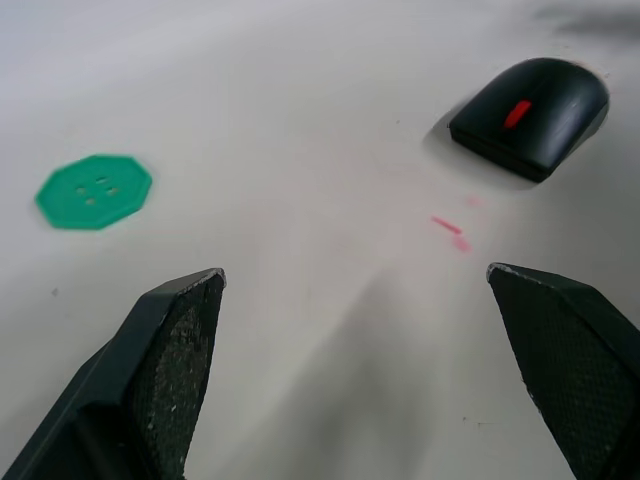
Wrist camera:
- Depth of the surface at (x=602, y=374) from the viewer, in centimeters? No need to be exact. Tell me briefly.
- Depth: 6 cm.
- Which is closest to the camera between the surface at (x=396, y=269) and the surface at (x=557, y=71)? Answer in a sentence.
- The surface at (x=396, y=269) is closer.
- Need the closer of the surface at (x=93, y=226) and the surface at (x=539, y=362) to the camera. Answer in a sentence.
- It's the surface at (x=539, y=362).
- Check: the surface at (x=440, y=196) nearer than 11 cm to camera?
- nope
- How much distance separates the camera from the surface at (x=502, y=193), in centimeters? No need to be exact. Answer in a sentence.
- Its depth is about 19 cm.
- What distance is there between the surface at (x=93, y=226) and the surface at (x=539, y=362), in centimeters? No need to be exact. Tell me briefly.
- Estimated: 16 cm.
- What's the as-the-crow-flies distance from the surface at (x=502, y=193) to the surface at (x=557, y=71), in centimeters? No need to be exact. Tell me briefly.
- About 9 cm apart.
